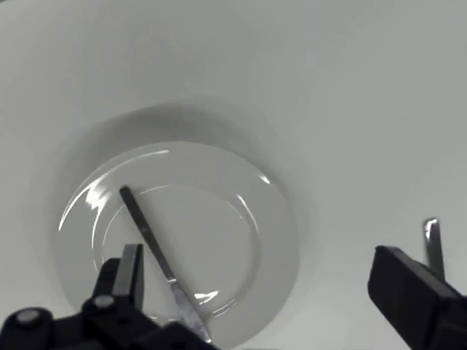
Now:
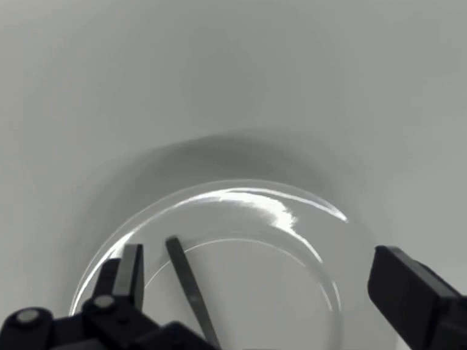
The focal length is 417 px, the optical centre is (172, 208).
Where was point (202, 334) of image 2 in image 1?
[157, 256]
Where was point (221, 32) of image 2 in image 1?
[155, 23]
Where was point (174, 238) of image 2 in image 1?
[125, 187]
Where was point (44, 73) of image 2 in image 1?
[22, 65]
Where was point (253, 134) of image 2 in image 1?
[187, 104]
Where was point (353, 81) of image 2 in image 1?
[267, 56]
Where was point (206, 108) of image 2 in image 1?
[147, 85]
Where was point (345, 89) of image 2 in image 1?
[261, 63]
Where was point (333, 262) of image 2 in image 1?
[254, 202]
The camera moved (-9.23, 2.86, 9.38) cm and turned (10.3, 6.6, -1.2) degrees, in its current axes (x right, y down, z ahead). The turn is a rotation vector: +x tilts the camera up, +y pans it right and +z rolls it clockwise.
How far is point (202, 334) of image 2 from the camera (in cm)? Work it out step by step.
Same point in image 1: (157, 256)
Lens distortion: small
With the camera's turn undone = (157, 256) rotated by (-10.3, -6.6, 1.2) degrees = (105, 335)
Disparity in x = 105 - 202 = -97 px
Pixels from centre = 105 - 172 = -67 px
Depth = (focal length * move right - pixels from centre * move ahead) / disparity = (417 * (-9.23) - (-67) * 9.38) / (-97) = (-3848.91 - (-628.46)) / (-97) = -3220.45 / (-97) = 33.2 cm
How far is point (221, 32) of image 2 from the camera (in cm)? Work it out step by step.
Same point in image 1: (155, 23)
Lens distortion: small
With the camera's turn undone = (155, 23) rotated by (-10.3, -6.6, 1.2) degrees = (112, 105)
Disparity in x = 112 - 221 = -109 px
Pixels from centre = 112 - 172 = -60 px
Depth = (focal length * move right - pixels from centre * move ahead) / disparity = (417 * (-9.23) - (-60) * 9.38) / (-109) = (-3848.91 - (-562.8)) / (-109) = -3286.11 / (-109) = 30.1 cm
